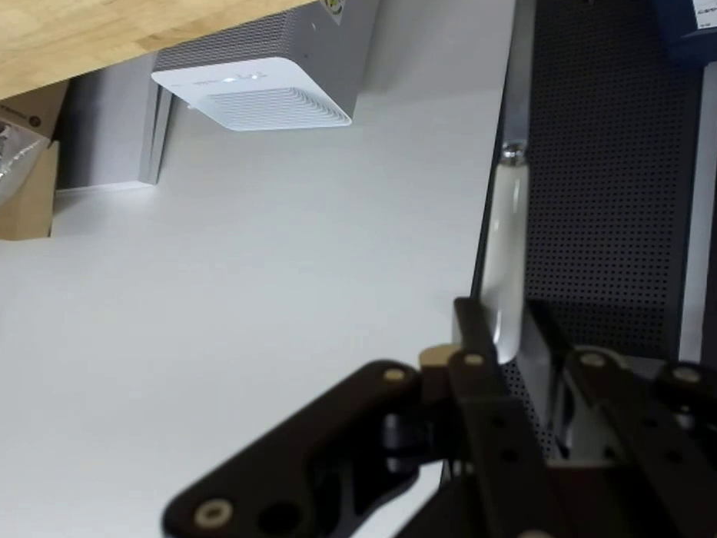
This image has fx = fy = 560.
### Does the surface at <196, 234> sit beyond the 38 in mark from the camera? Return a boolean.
True

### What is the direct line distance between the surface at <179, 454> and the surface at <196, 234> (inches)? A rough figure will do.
20 in

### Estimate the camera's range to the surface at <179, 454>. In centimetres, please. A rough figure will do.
I'd estimate 127 cm.

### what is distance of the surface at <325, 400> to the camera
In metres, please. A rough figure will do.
It's roughly 0.11 m from the lens.

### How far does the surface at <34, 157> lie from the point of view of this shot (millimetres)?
1712 mm.

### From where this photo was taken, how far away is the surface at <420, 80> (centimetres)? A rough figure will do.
I'd say 108 cm.

